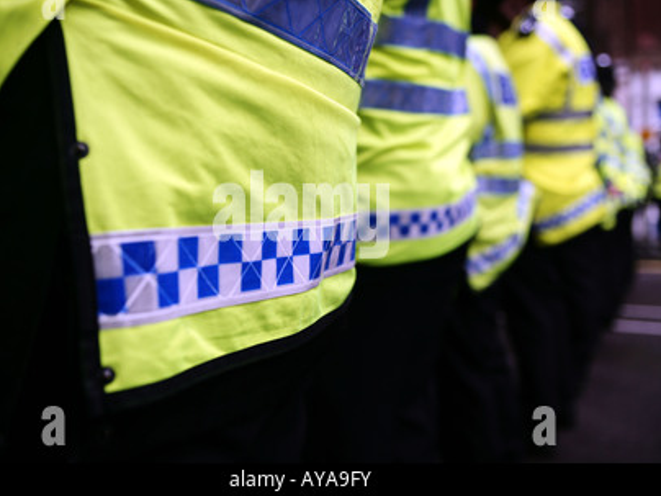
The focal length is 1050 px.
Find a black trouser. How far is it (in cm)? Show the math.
Position in the image: (386, 365)
Edge pixels: (354, 460), (427, 261)
Span in the image = √((427 - 354)² + (460 - 261)²) = 212 px
Physical span ≈ 45.8 cm
Distance from the camera = focal length · physical span / span in the image = 1050 · 45.8 / 212 = 226.8 cm
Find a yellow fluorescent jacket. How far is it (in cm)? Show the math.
Position in the image: (496, 166)
Edge pixels: (490, 38), (499, 274)
Span in the image = √((499 - 490)² + (274 - 38)²) = 236 px
Physical span ≈ 67.5 cm
Distance from the camera = focal length · physical span / span in the image = 1050 · 67.5 / 236 = 300.3 cm
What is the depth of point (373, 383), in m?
2.250
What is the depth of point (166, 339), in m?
1.541
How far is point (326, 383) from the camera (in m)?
2.210
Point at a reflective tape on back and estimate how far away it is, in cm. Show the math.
Position in the image: (213, 266)
Edge pixels: (98, 285), (354, 246)
Span in the image = √((354 - 98)² + (285 - 246)²) = 259 px
Physical span ≈ 38.8 cm
Distance from the camera = focal length · physical span / span in the image = 1050 · 38.8 / 259 = 157.3 cm
